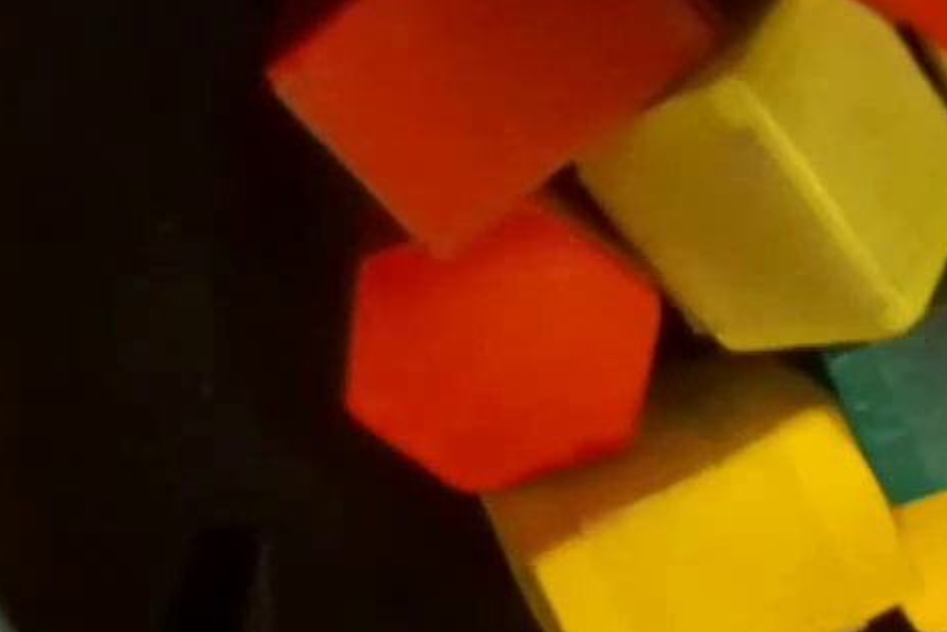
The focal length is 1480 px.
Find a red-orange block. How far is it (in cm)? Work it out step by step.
Position in the image: (501, 348)
Opposite edges: (348, 400), (659, 298)
Span in pixels = √((659 − 348)² + (400 − 298)²) = 327 px
Real span ≈ 3.7 cm
Depth = focal length × real span ÷ span in pixels = 1480 × 3.7 ÷ 327 = 16.7 cm
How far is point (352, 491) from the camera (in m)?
0.185
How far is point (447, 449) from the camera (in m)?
0.176
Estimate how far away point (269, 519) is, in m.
0.178
